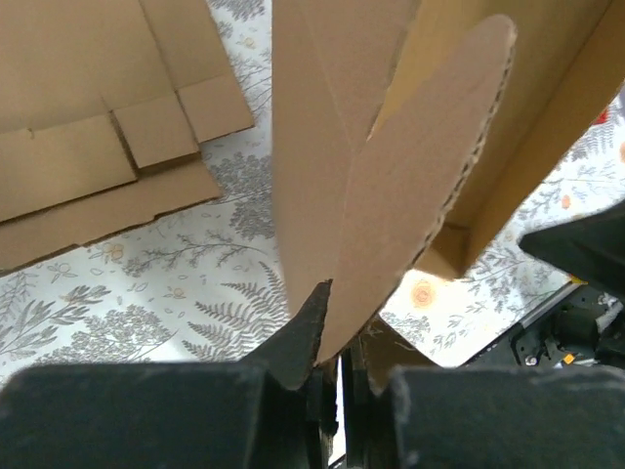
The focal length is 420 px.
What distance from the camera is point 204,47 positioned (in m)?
0.408

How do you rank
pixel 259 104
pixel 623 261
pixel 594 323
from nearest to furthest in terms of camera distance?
1. pixel 623 261
2. pixel 259 104
3. pixel 594 323

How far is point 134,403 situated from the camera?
0.032 meters

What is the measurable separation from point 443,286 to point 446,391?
50.6 cm

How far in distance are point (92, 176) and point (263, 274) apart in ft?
0.569

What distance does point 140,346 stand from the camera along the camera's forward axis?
39.0cm

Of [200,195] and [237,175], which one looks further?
[237,175]

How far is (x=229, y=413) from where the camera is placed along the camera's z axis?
0.103ft

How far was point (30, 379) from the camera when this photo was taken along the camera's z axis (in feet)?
0.114

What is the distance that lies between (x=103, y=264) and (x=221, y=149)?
15.0 centimetres

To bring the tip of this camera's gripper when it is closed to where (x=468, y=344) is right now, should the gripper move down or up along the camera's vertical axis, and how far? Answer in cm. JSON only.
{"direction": "down", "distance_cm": 12.1}

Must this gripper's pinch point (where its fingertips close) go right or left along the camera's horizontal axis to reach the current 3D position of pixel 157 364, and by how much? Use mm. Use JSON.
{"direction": "left", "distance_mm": 23}

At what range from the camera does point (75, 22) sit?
37.4cm

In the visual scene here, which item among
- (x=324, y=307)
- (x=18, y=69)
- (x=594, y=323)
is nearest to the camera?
(x=324, y=307)

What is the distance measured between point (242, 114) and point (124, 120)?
0.335ft

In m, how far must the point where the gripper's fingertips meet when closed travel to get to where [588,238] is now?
0.227

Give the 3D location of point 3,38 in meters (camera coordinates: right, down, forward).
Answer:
(-0.246, -0.157, 0.358)

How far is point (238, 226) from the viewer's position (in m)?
0.424

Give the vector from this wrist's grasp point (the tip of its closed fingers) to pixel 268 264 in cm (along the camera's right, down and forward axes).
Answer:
(-5.5, 1.0, 28.4)

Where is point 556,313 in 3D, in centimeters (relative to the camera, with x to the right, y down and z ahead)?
(34.9, 11.2, 56.8)

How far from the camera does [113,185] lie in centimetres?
37.2

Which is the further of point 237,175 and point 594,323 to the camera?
point 594,323

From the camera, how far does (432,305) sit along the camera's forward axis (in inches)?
19.81

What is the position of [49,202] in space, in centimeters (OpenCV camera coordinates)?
(-21.1, -2.6, 35.6)

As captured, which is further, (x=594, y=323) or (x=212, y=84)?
(x=594, y=323)

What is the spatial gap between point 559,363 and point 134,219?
57.1 cm

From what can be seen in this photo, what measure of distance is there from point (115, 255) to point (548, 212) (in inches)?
21.78
